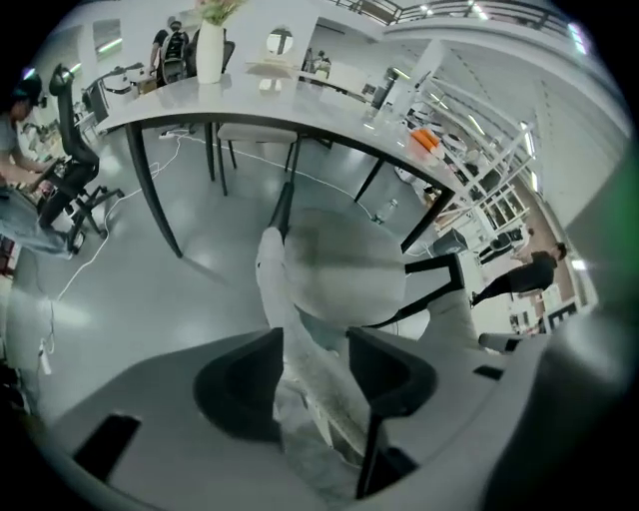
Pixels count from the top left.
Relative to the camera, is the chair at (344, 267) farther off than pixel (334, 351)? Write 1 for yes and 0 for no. 0
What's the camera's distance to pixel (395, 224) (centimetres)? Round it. About 135cm.
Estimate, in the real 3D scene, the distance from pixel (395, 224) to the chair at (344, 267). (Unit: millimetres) About 1196mm.
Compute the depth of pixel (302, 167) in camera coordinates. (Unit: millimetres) About 1294mm.
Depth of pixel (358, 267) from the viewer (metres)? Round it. About 0.44m.
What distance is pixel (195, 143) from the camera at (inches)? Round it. About 41in.
